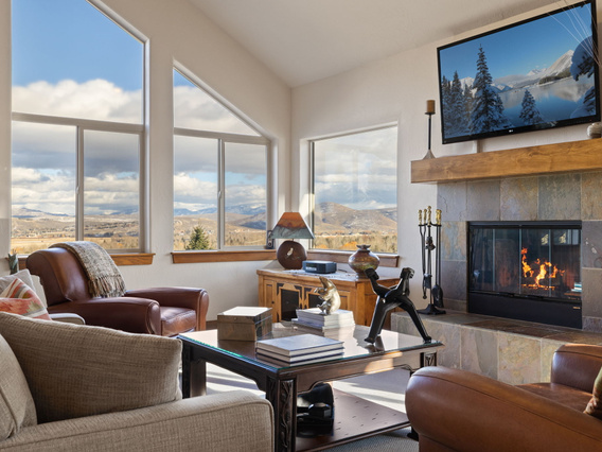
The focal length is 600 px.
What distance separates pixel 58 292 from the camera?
3.84m

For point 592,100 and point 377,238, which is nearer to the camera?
point 592,100

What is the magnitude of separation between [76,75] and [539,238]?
4.13 meters

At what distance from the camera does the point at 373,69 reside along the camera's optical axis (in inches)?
218

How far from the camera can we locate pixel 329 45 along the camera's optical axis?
18.5 feet

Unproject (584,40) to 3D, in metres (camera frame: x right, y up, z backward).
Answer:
(1.75, 1.14, -3.69)

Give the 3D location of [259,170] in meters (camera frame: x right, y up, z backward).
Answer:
(-0.45, 0.60, -6.55)

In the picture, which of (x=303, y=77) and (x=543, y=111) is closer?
(x=543, y=111)

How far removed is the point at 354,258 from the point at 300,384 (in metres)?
2.72

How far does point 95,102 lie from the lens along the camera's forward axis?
5545mm

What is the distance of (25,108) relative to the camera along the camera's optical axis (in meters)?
5.21

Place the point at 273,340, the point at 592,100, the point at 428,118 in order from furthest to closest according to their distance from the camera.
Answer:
the point at 428,118 → the point at 592,100 → the point at 273,340

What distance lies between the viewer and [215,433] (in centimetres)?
139

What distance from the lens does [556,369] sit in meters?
2.38

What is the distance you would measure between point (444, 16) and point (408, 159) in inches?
46.9

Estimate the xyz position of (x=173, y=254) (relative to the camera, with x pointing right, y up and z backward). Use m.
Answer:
(-1.22, -0.27, -5.80)

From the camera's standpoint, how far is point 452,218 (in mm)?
4771

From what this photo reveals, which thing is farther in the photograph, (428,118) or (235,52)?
(235,52)

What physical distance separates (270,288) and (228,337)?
309 centimetres

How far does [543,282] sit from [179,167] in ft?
11.7

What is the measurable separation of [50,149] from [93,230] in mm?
811

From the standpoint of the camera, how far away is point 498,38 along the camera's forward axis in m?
4.19

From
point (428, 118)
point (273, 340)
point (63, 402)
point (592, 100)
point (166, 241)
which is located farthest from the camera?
point (166, 241)
